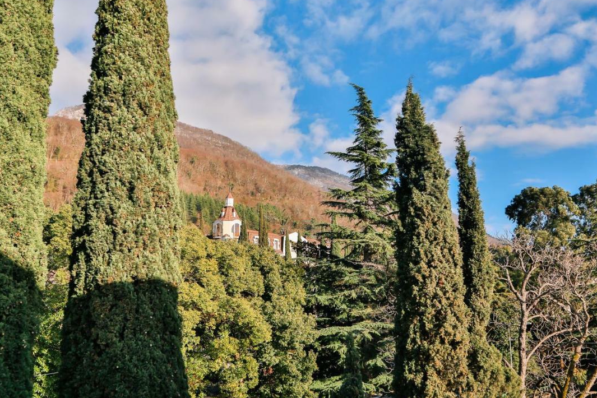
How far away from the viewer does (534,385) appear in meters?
10.3

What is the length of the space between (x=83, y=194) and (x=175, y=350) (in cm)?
245

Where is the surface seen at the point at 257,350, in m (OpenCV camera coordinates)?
(-1.57, 5.86, 15.45)

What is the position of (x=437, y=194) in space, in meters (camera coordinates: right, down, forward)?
(2.80, -0.09, 8.04)

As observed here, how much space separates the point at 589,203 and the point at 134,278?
3154 centimetres

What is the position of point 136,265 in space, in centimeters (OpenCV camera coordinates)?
(-215, 89, 541)

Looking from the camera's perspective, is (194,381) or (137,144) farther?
(194,381)

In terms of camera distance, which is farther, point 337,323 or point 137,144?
point 337,323

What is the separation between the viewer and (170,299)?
556 cm

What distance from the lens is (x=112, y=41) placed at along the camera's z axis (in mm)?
5999

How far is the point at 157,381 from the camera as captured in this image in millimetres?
5011

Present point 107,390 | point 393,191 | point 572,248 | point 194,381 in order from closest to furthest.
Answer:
point 107,390, point 194,381, point 393,191, point 572,248

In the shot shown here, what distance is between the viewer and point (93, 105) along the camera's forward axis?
5.83 m

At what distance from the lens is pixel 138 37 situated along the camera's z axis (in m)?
6.11

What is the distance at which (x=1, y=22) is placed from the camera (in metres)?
5.09

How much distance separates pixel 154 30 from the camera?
6339 millimetres

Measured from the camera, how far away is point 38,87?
17.7 ft

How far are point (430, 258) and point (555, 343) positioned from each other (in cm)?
482

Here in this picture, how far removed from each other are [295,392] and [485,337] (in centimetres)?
895

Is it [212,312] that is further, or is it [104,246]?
[212,312]

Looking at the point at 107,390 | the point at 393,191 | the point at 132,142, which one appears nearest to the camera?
the point at 107,390

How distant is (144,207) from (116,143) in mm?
948

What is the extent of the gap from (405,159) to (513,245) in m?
4.37
